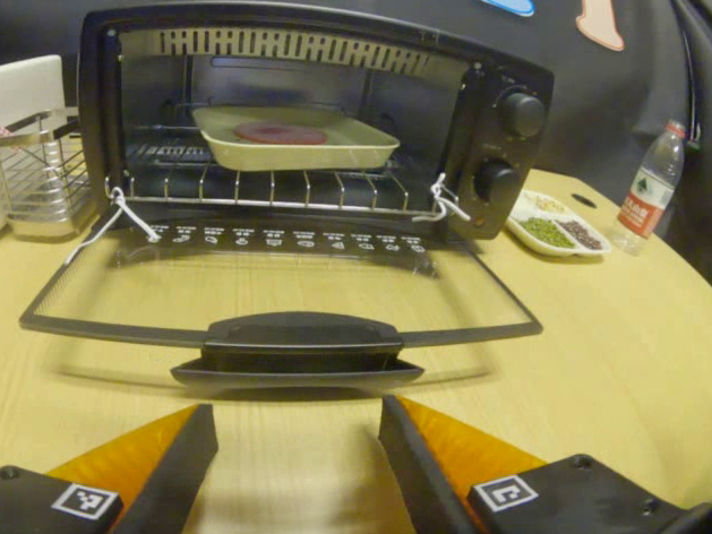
How far does point column 77, row 353 sit from point column 251, row 49? Give it in centimetres. Format: JSON
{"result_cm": 25.3}

Seen from the camera, which is farther off, point column 557, row 252 or point column 251, row 49? Format: JSON
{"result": "point column 557, row 252"}

Estimate how far from the lens point column 448, row 156 is. Give it in centimetres. Format: JSON
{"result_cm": 26.6}

What's the distance from my viewpoint to point column 110, row 67? Give it in centimetres. Format: JSON
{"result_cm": 16.4}

which one closer to camera, point column 77, row 353 or point column 333, row 188? Format: JSON
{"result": "point column 77, row 353"}

Estimate how far from the lens point column 354, row 258 is. Give it in centimetres. Format: JSON
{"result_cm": 28.9}

dist point column 333, row 188 to point column 354, row 258? Give it in centimetres. Format: JSON
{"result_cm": 6.5}

